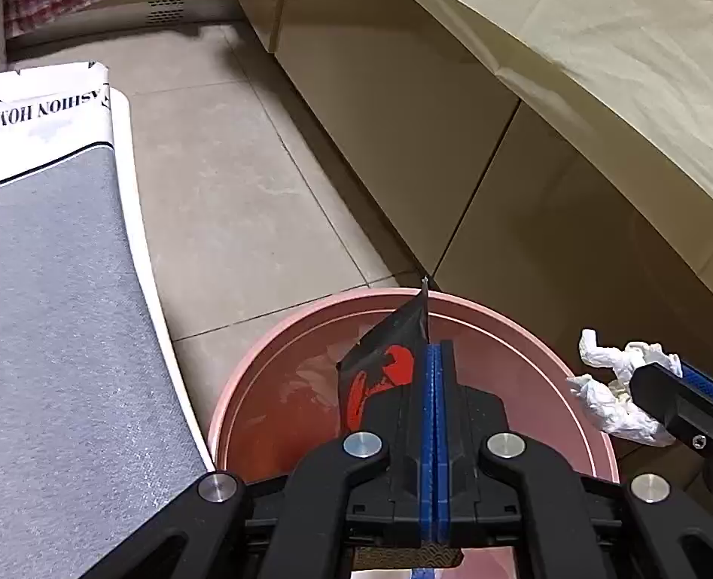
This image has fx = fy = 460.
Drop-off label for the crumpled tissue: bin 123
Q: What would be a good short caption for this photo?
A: Gripper jaws above a round tub
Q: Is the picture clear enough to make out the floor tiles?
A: Yes, the tiles and the lines between them are easy to see.
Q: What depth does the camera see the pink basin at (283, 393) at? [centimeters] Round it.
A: 31 centimetres
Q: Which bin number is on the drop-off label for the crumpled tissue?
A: The label says bin 123.
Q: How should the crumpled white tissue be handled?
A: Pinch it gently so it doesn't tear
